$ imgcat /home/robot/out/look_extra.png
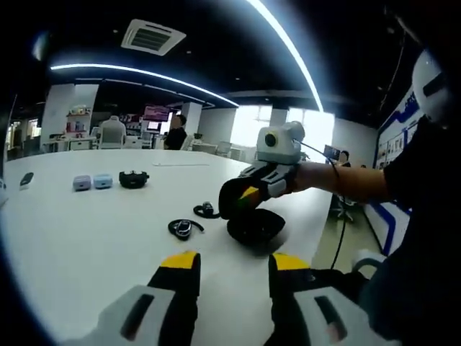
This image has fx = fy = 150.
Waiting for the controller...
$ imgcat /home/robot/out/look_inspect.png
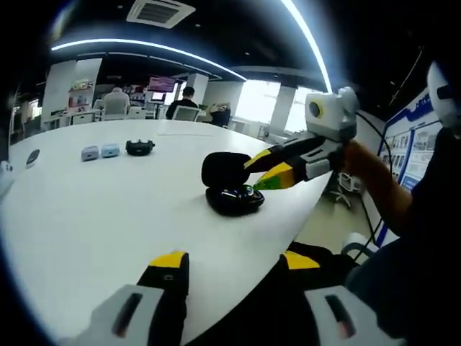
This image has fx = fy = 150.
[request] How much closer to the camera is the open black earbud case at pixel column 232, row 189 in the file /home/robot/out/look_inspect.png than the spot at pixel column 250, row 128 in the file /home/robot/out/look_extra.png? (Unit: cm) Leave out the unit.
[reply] 516.1
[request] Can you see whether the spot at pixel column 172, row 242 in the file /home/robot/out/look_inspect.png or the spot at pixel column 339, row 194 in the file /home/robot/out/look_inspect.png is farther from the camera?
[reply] spot at pixel column 339, row 194 in the file /home/robot/out/look_inspect.png
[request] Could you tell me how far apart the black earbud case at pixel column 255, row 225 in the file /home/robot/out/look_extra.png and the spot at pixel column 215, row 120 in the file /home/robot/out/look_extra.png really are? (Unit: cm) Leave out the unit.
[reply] 659.5
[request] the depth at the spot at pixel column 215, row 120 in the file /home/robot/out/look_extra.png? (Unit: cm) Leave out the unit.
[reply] 616.3
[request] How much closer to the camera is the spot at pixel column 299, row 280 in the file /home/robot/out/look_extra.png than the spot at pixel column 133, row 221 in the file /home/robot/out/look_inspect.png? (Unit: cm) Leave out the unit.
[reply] 7.2
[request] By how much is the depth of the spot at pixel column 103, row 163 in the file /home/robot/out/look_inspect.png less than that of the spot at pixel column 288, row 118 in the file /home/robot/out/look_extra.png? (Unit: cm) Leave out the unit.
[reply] 431.5
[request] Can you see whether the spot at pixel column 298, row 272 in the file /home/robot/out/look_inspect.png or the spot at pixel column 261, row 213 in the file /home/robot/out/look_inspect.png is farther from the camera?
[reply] spot at pixel column 261, row 213 in the file /home/robot/out/look_inspect.png
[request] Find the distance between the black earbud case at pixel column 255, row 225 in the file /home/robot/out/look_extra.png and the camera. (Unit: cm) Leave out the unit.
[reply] 20.0
